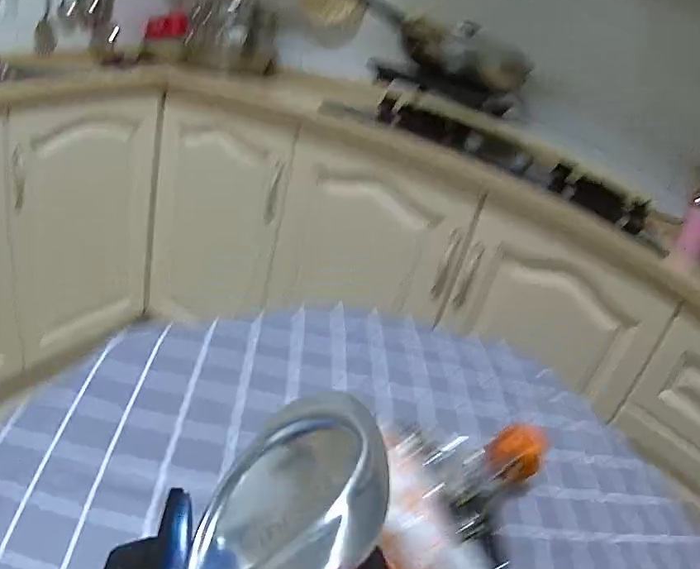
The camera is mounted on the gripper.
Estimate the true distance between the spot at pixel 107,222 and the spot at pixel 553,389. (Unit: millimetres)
About 1085 millimetres

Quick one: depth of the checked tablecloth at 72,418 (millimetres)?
About 261 millimetres

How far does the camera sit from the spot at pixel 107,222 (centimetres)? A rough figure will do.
About 115 centimetres

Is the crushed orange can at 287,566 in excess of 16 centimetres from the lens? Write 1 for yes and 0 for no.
0

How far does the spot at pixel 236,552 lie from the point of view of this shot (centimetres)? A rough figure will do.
About 8 centimetres

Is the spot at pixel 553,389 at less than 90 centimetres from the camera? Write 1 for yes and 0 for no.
1

